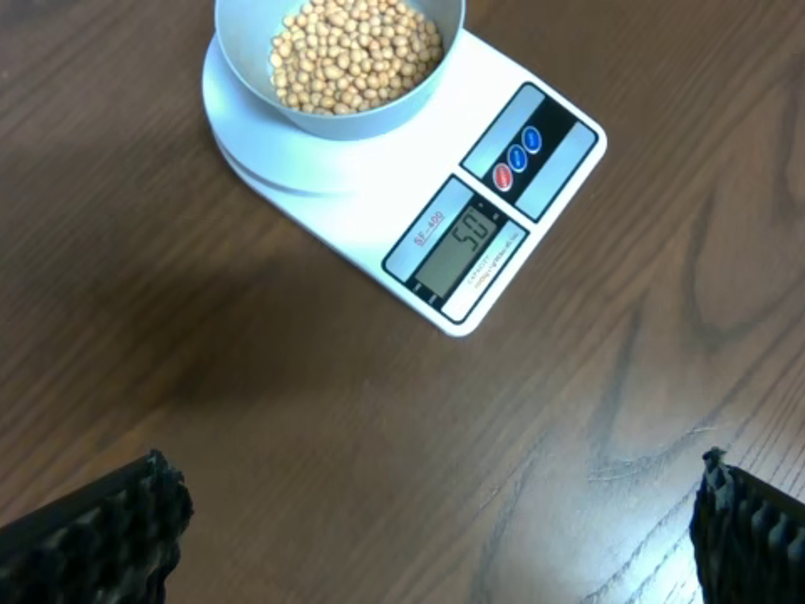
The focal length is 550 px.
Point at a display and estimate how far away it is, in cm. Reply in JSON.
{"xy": [470, 234], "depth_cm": 30.4}
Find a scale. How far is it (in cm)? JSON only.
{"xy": [433, 200], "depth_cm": 30.4}
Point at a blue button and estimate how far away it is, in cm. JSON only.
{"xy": [515, 156], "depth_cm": 31.2}
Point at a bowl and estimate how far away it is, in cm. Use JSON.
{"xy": [247, 26], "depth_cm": 27.2}
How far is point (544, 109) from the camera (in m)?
0.317
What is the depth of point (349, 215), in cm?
29.9
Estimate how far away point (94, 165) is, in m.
0.332
